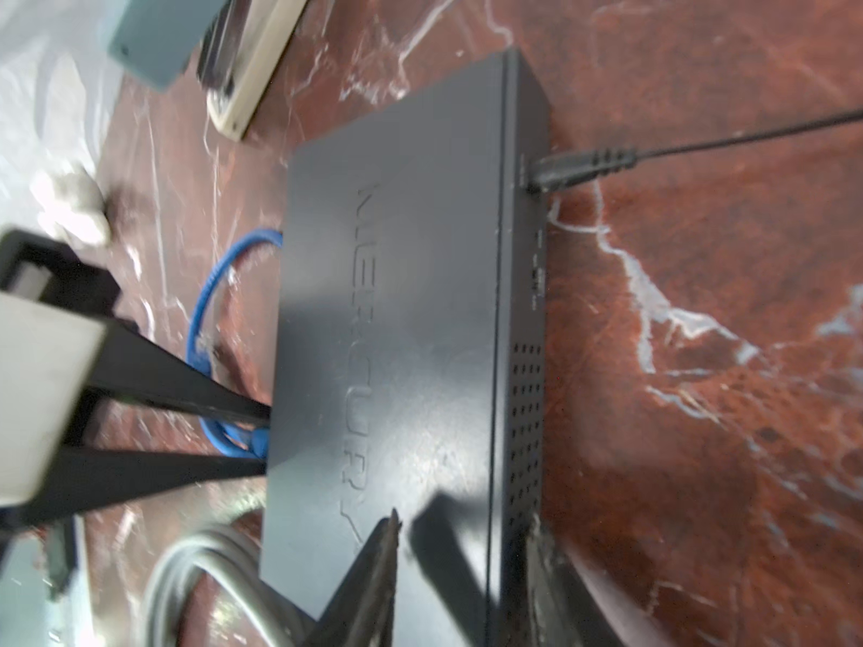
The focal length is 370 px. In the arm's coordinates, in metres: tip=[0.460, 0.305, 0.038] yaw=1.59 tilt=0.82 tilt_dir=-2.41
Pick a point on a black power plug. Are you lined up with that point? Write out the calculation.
Black power plug: pixel (579, 167)
Spot straight below the gripper: (451, 534)
Offset right in the image ≈ 0.035 m
Offset up in the image ≈ 0.085 m
Image right, in the arm's axes = (cos(yaw), sin(yaw)) = (cos(1.59), sin(1.59)) = (-0.019, 1.000)
Image up, in the arm's axes = (-sin(yaw), cos(yaw)) = (-1.000, -0.019)
Move = offset right · image right + offset up · image up = 0.035 · (-0.019, 1.000) + 0.085 · (-1.000, -0.019) = (-0.086, 0.033) m
New position = tip + move = (0.460, 0.305) + (-0.086, 0.033) = (0.374, 0.338) m
Distance to move = √((-0.086)² + 0.033²) = 0.092 m
Lined up (within 0.02 m)? 0.092 ≥ 0.02, so no
